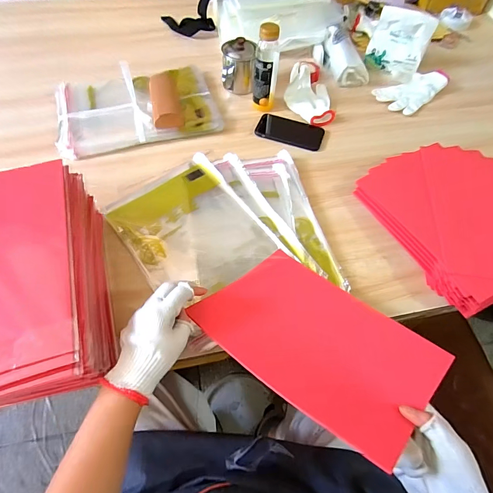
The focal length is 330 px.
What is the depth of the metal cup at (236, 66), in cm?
79.5
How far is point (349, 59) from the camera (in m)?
0.846
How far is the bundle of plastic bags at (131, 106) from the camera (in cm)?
75.7
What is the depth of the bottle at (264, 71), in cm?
72.5
